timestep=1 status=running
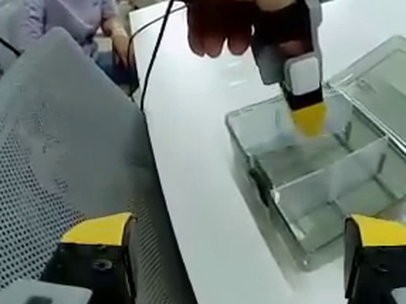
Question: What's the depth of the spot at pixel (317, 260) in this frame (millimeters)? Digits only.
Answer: 213

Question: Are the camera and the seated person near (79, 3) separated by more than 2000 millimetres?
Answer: Nope.

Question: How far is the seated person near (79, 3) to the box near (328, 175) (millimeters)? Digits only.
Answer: 1103

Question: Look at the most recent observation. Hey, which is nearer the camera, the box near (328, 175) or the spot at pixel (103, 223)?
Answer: spot at pixel (103, 223)

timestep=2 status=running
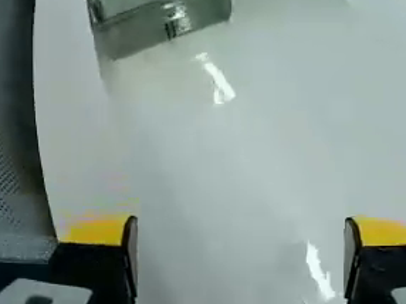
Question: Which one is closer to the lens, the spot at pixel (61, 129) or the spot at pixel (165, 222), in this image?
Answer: spot at pixel (165, 222)

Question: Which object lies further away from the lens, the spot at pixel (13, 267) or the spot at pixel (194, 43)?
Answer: spot at pixel (194, 43)

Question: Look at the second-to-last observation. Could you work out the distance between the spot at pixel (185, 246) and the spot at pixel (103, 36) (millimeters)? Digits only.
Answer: 1176

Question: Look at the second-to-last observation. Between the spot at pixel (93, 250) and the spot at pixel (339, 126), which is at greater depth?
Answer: spot at pixel (339, 126)

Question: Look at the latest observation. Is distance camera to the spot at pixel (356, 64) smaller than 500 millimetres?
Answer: Yep.

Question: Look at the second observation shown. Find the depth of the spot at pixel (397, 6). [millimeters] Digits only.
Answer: 233

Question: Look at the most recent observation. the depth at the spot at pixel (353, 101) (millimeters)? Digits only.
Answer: 204

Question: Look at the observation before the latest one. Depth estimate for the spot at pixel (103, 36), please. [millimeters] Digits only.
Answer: 1189

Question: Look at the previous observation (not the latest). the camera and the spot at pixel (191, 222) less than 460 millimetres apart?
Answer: Yep.

